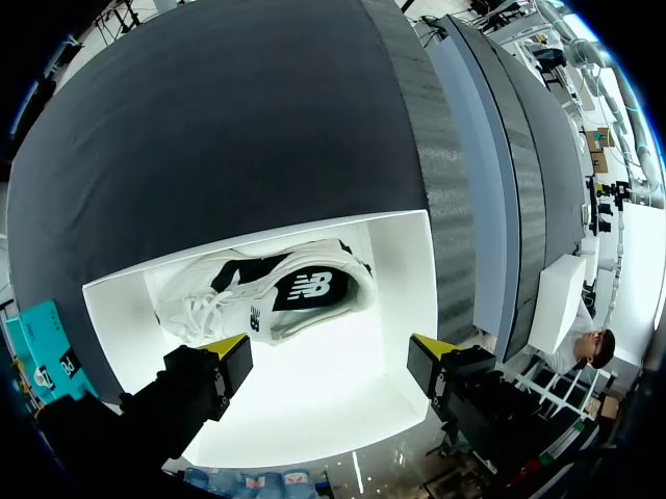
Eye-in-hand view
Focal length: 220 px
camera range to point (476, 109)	45.7 cm.
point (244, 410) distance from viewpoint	30.8 cm.
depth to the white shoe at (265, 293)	19.5 cm.
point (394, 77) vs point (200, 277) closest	Point (200, 277).
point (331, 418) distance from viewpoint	28.6 cm.
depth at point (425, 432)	53.2 cm.
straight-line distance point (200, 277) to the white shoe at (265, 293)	10.7 cm.
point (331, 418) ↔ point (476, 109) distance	86.3 cm.
